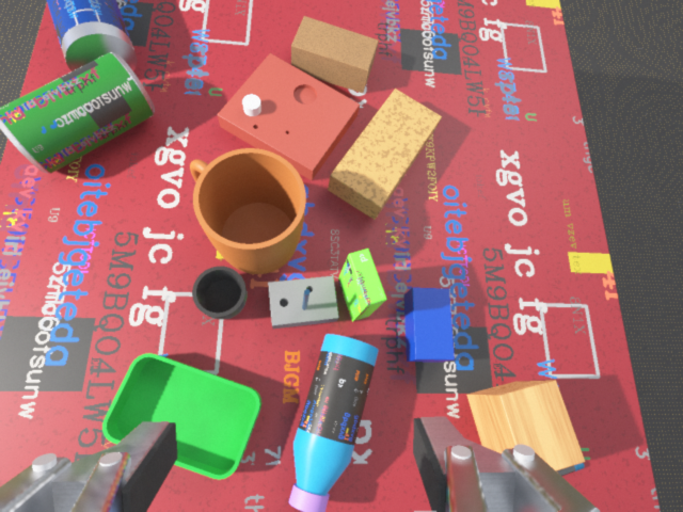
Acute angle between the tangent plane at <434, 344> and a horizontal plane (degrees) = 0
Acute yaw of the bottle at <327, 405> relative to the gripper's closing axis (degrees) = 73
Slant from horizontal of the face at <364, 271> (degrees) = 0
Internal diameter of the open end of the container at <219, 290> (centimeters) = 4
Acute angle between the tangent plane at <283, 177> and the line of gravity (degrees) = 1
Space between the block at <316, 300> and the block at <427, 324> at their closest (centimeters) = 7
